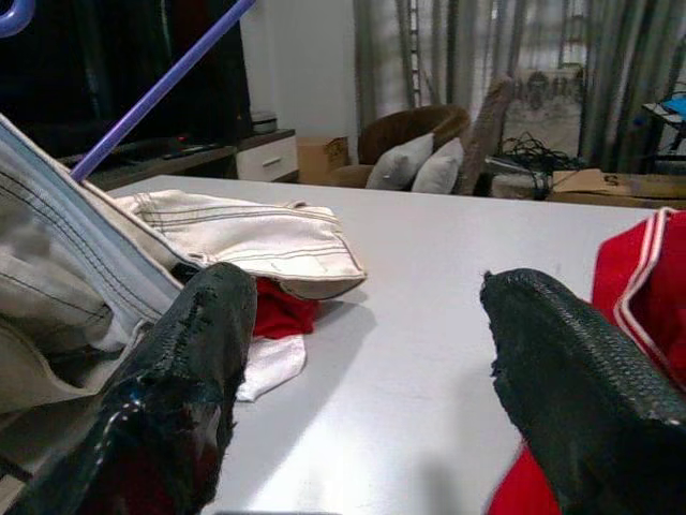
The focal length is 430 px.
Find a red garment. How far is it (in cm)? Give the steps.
Location: (284, 315)
Edges: (278, 338), (287, 294)
Apparent span = sqrt((287 - 278)^2 + (338 - 294)^2) = 45 px
True span ≈ 3.8 cm
Distance = focal length * true span / apparent span = 430 * 3.8 / 45 = 36.3 cm
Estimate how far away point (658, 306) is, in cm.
20.7
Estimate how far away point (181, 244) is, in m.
0.339
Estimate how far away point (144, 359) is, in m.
0.064
